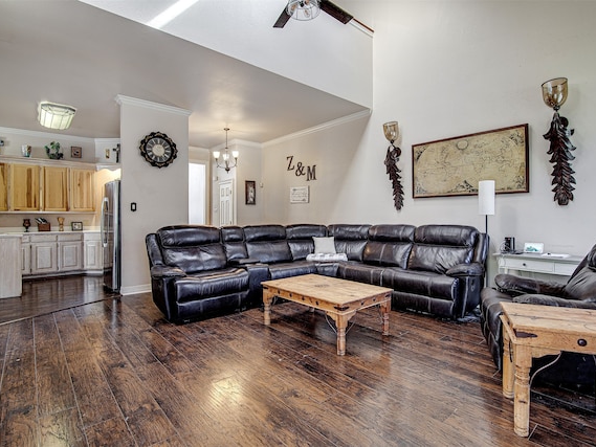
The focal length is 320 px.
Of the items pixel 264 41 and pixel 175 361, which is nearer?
pixel 175 361

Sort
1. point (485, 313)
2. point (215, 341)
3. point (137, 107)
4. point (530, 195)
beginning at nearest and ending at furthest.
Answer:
1. point (485, 313)
2. point (215, 341)
3. point (530, 195)
4. point (137, 107)

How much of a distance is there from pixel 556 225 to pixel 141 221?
5414 millimetres

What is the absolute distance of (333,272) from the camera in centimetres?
460

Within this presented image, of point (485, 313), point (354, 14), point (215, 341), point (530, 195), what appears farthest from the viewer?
point (354, 14)

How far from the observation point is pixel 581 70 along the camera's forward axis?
10.9 feet

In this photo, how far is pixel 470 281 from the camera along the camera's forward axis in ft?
11.2

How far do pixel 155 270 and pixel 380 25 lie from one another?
509 centimetres

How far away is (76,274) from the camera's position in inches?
260

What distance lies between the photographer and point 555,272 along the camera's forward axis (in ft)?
10.4

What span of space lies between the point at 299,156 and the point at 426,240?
3.50 metres

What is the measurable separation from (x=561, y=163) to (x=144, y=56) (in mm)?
4664

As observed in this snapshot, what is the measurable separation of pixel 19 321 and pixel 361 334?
12.0 ft

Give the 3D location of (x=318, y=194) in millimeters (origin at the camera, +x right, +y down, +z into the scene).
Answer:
(427, -591, 6457)

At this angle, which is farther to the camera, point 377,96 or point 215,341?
point 377,96

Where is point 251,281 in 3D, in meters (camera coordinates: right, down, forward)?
(-0.56, 0.70, 3.96)

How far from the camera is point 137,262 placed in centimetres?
493

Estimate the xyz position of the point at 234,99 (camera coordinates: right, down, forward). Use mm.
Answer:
(-966, -1883, 4947)

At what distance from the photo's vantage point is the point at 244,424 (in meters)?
1.74

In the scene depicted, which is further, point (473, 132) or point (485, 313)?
point (473, 132)

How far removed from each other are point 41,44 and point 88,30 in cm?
67

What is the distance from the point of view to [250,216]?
7614 millimetres

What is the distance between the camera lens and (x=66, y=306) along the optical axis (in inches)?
167
